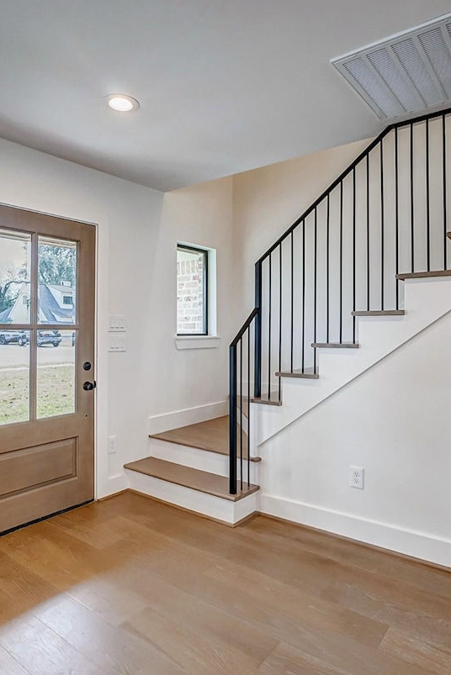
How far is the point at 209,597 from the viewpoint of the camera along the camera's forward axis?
2141 mm

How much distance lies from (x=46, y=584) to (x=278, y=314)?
9.18 feet

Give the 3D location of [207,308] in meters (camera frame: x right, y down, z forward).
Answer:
(-0.19, -0.32, 4.54)

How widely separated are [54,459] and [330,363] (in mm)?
2011

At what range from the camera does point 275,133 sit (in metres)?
2.57

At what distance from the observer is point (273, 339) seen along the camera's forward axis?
4.22 m

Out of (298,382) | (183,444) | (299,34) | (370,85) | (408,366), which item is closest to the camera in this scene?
(299,34)

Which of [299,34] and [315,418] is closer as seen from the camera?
[299,34]

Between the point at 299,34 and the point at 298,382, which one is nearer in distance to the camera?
the point at 299,34

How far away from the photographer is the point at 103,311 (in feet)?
10.9

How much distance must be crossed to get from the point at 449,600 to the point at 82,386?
8.39ft

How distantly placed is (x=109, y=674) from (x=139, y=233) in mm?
2904

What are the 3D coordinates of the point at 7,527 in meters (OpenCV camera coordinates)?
(-1.39, 1.21, 2.80)

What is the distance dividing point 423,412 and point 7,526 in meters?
2.64

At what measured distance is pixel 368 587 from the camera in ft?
7.26

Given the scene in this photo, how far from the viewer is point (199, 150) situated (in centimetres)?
281

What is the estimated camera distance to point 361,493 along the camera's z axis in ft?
8.77

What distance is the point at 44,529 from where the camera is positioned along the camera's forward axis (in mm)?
2858

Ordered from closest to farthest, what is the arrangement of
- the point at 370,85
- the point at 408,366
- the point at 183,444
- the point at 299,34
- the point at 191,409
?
the point at 299,34
the point at 370,85
the point at 408,366
the point at 183,444
the point at 191,409

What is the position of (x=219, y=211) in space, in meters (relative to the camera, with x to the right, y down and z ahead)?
(-0.07, -1.33, 4.47)

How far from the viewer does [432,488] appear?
242 centimetres

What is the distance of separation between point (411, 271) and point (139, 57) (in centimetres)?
241

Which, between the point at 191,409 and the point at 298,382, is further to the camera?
the point at 191,409
